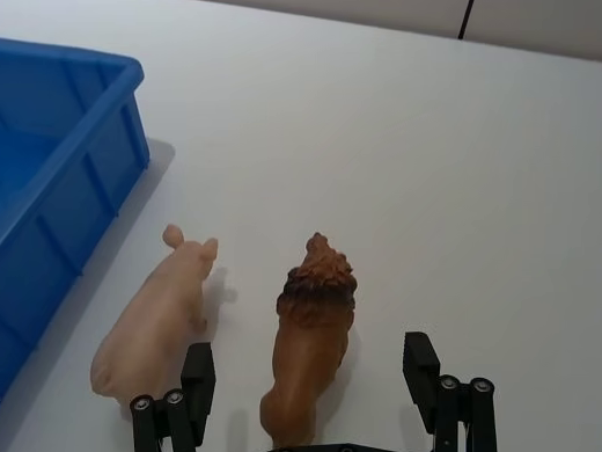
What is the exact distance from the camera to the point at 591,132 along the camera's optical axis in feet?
1.20

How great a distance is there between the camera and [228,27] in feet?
1.50

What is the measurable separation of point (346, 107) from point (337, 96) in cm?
1.6

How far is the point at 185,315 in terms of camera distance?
0.669 ft

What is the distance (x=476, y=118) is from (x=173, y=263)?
276 mm

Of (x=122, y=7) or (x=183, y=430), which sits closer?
(x=183, y=430)

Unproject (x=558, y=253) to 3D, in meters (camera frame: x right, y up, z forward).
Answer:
(0.160, -0.017, 0.283)

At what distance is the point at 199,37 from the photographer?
17.46 inches

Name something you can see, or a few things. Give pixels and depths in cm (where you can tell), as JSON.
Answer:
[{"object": "blue box", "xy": [102, 65], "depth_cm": 27.9}, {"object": "pink pig doll", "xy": [152, 322], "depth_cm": 18.9}, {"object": "brown lion doll", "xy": [309, 339]}]

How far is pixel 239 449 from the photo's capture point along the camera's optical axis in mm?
202

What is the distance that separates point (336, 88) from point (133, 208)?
0.657ft

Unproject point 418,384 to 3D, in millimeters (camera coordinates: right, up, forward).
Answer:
(40, -54, 156)

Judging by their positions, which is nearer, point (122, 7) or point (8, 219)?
point (8, 219)

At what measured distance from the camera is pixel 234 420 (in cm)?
21.0

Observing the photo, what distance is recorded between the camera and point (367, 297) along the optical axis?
0.26 m

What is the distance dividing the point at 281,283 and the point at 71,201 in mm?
121

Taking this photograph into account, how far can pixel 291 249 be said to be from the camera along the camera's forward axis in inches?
10.92

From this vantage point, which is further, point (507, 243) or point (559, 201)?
point (559, 201)
